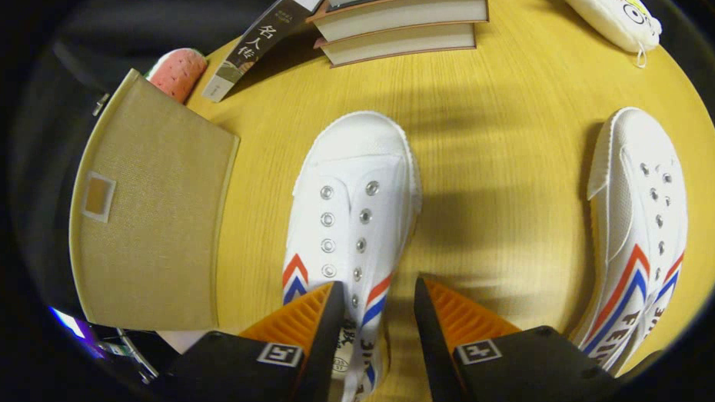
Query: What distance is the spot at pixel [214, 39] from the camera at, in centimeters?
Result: roughly 52.1 centimeters
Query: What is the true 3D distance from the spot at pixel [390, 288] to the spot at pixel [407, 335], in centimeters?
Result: roughly 4.4 centimeters
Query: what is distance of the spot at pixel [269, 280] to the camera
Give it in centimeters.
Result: roughly 22.1 centimeters
